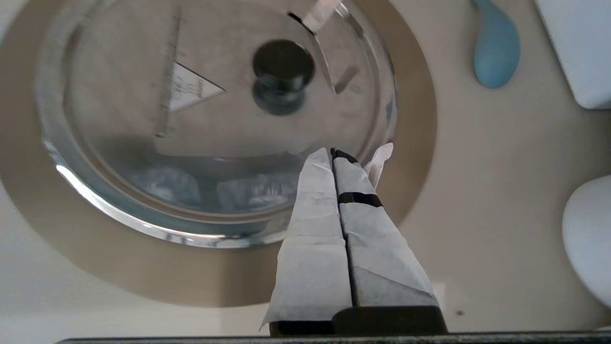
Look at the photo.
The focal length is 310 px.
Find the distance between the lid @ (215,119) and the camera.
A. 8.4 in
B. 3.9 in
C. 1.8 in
A
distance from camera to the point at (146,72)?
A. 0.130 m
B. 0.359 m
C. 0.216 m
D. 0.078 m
C
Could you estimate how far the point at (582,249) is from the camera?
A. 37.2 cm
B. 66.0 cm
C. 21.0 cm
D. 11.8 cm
C
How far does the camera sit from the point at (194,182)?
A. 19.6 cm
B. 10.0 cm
A
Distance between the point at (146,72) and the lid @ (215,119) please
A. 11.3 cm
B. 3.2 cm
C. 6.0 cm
C
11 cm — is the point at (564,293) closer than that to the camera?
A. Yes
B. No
B
